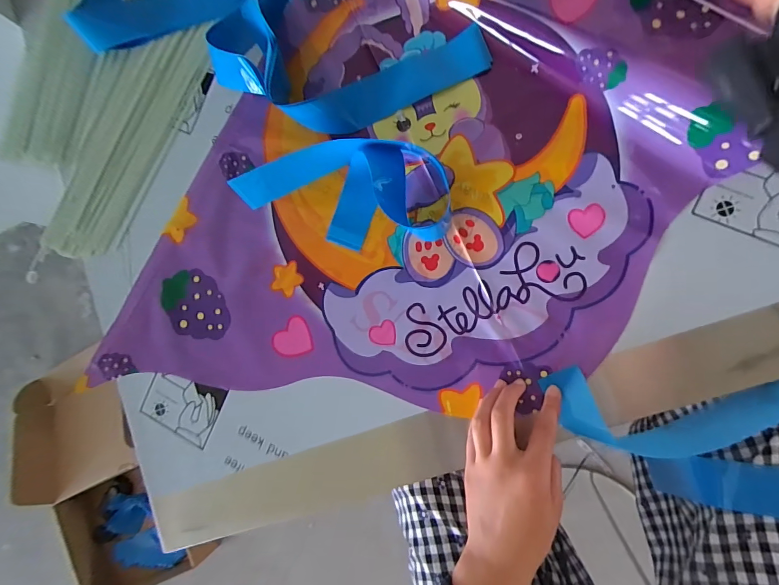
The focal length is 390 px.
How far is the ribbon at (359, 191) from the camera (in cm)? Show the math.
Opposite edges: (229, 186), (450, 186)
True size ≈ 22.1 cm
Apparent size = 450 - 229 = 221 px
Distance from the camera = focal length × true size / apparent size = 390 × 22.1 / 221 = 39.0 cm
